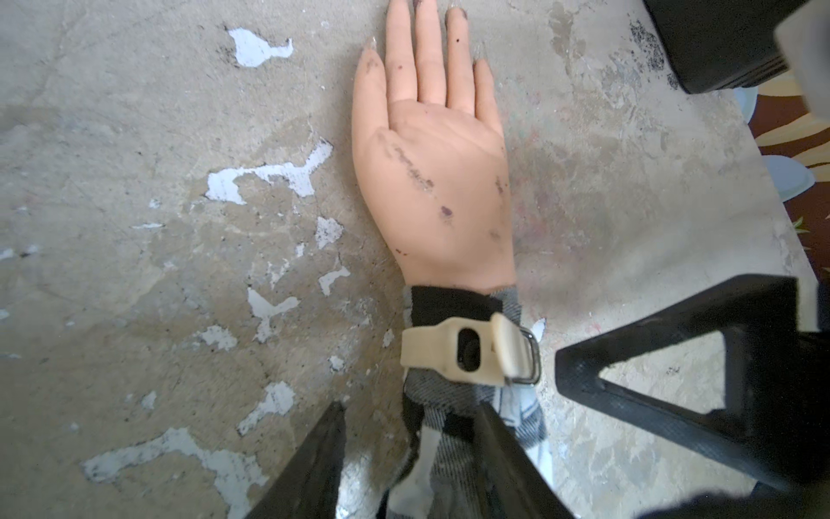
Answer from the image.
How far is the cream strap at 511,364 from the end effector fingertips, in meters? Approximately 0.038 meters.
